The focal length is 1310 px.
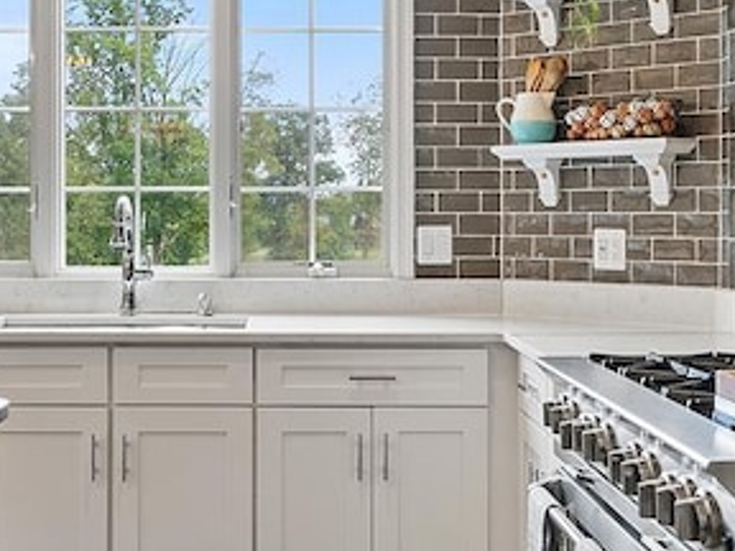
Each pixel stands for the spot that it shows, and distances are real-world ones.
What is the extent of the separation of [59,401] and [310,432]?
2.33 feet

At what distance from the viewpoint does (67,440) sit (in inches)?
145

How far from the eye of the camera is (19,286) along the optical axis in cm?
426

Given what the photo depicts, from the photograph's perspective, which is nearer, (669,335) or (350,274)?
(669,335)

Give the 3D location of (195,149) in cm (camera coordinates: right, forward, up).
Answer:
(-58, 434, 42)

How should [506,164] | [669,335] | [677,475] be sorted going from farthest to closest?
[506,164]
[669,335]
[677,475]

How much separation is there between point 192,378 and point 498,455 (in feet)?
2.92

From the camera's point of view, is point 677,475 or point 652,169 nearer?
point 677,475

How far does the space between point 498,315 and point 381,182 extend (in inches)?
23.0

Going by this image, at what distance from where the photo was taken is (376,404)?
372 centimetres

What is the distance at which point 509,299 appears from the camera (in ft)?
14.0

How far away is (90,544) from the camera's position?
370cm

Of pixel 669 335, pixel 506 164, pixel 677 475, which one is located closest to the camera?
pixel 677 475

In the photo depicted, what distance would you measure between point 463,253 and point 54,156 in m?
1.39

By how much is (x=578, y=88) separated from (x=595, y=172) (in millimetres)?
266

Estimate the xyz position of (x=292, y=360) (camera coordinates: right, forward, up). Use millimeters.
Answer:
(-213, 3704, -241)

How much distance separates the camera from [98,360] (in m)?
3.67

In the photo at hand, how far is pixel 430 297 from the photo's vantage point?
14.1ft

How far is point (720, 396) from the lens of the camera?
2149mm

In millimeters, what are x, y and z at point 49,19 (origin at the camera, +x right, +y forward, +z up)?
(-1051, 4260, 848)

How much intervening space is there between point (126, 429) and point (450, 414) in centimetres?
91

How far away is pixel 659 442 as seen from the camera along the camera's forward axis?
7.16 ft

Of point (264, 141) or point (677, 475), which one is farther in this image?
point (264, 141)
